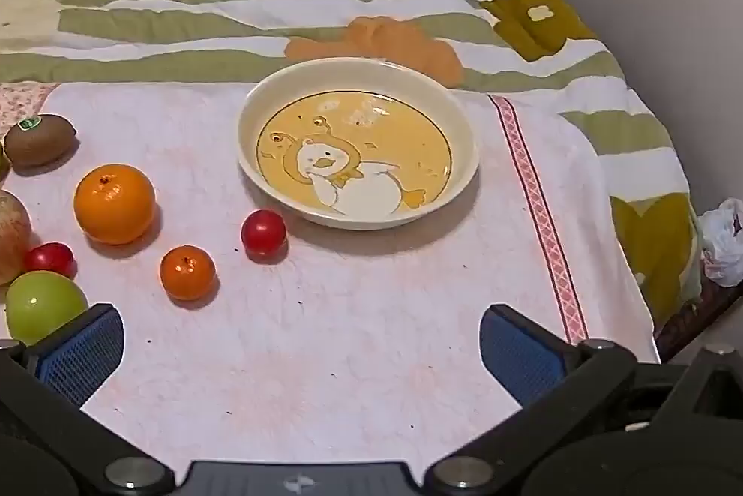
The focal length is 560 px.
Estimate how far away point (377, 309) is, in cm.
36.4
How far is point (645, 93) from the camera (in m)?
1.052
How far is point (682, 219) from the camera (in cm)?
64.0
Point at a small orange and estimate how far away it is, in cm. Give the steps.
Pixel: (115, 198)
Edges: (114, 164), (114, 244)
Apparent span = 244 - 164 = 80 px
Actual span ≈ 5.7 cm
Distance from the camera = focal length * actual span / apparent span = 560 * 5.7 / 80 = 39.9 cm
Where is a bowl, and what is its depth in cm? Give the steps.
Pixel: (361, 144)
Edges: (238, 144), (475, 144)
Apparent span = 475 - 238 = 237 px
Actual span ≈ 19.1 cm
Distance from the camera = focal length * actual span / apparent span = 560 * 19.1 / 237 = 45.1 cm
